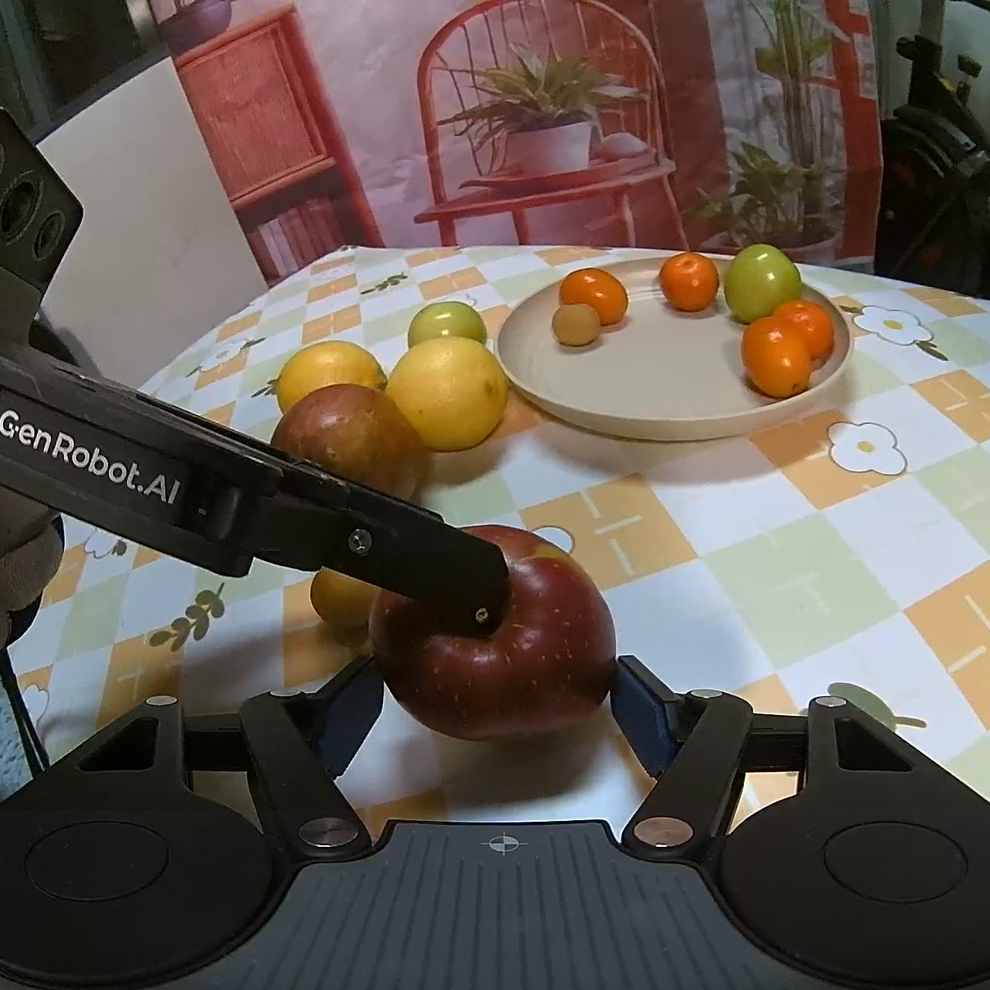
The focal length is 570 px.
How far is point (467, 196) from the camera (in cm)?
82.7
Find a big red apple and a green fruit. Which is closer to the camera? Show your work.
Big red apple: at (542, 672), depth ~ 12.1 cm
Green fruit: at (761, 279), depth ~ 27.6 cm
Compare the depths: 12.1 < 27.6
Closer: big red apple
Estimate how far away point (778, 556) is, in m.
0.196
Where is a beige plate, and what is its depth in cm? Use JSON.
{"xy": [665, 376], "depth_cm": 28.5}
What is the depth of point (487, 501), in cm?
25.5
